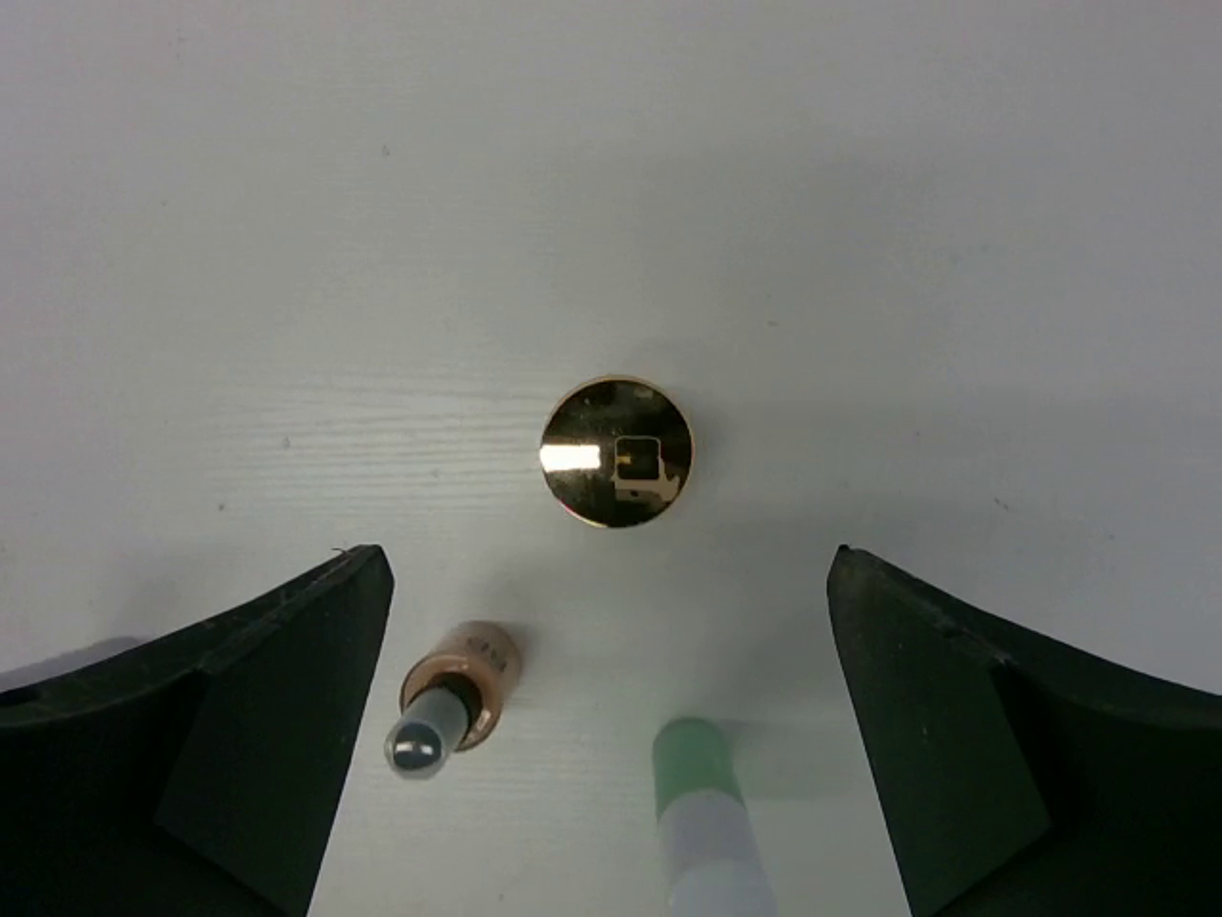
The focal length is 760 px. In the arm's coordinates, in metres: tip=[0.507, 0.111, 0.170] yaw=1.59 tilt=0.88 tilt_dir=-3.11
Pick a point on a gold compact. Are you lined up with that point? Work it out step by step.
Gold compact: at (617, 451)
Spot straight below the gripper: (615, 520)
Gap right in the picture ≈ 0.000 m
Gap up in the picture ≈ 0.024 m
Picture right, in the arm's axes = (cos(yaw), sin(yaw)) = (cos(1.59), sin(1.59)) = (-0.019, 1.000)
Picture up, in the arm's axes = (-sin(yaw), cos(yaw)) = (-1.000, -0.019)
Move = gap right × picture right + gap up × picture up = 0.000 × (-0.019, 1.000) + 0.024 × (-1.000, -0.019) = (-0.024, 0.000) m
Goal = tip + move = (0.507, 0.111) + (-0.024, 0.000) = (0.483, 0.111) m
Distance to move = √((-0.024)² + 0.000²) = 0.024 m
Lined up (within 0.02 m)? 0.024 ≥ 0.02, so no
